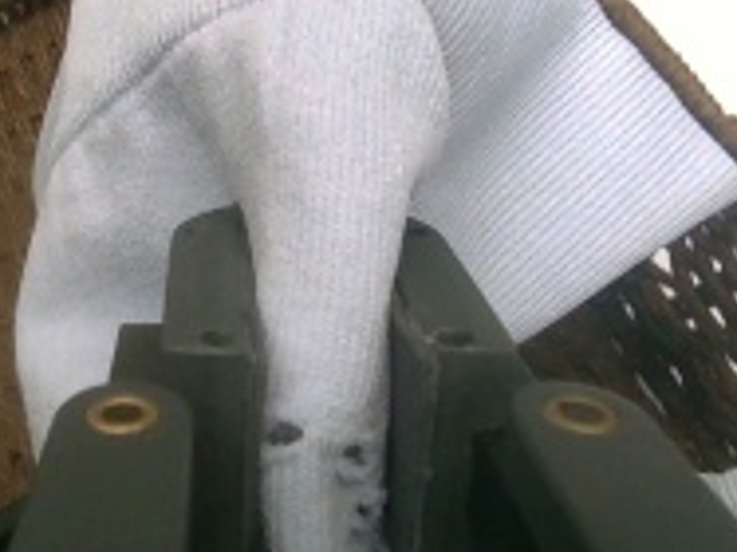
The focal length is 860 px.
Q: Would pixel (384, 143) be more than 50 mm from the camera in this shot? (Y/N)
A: Y.
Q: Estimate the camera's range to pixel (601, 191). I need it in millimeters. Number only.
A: 129
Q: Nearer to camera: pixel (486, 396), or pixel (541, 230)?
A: pixel (486, 396)
